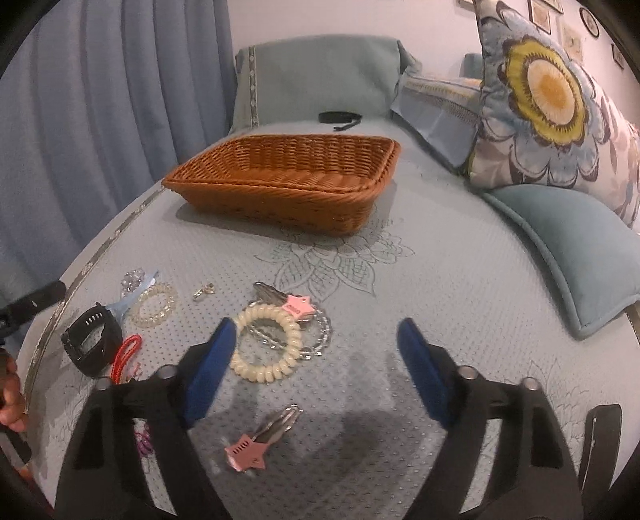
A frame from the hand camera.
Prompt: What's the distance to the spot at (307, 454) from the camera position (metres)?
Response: It's 0.105 m away.

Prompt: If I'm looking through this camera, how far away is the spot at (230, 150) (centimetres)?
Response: Looks like 37.6 cm.

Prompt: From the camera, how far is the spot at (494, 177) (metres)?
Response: 0.296 m from the camera.

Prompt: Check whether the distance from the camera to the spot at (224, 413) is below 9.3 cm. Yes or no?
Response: no

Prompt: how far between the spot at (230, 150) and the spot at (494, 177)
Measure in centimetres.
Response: It comes to 43.7 cm.

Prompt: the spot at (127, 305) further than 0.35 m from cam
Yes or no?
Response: no

